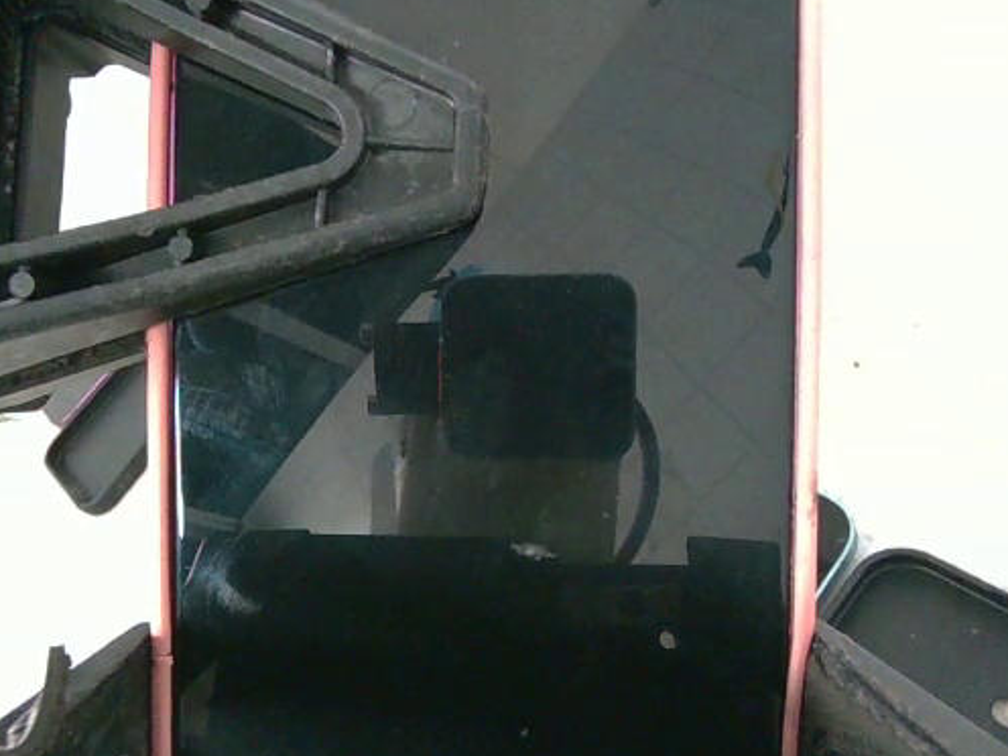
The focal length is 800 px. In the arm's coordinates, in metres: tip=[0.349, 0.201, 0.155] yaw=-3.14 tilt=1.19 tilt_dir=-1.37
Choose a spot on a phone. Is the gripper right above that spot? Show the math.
Phone: at (616, 192)
Where the gripper would land: (478, 665)
Offset right in the image ≈ 0.031 m
Offset up in the image ≈ 0.037 m
Image right, in the arm's axes = (cos(yaw), sin(yaw)) = (cos(-3.14), sin(-3.14)) = (-1.000, -0.002)
Image up, in the arm's axes = (-sin(yaw), cos(yaw)) = (0.002, -1.000)
Move = offset right · image right + offset up · image up = 0.031 · (-1.000, -0.002) + 0.037 · (0.002, -1.000) = (-0.031, -0.037) m
New position = tip + move = (0.349, 0.201) + (-0.031, -0.037) = (0.318, 0.164) m
Distance to move = √((-0.031)² + (-0.037)²) = 0.048 m
Lined up (within 0.02 m)? 0.048 ≥ 0.02, so no
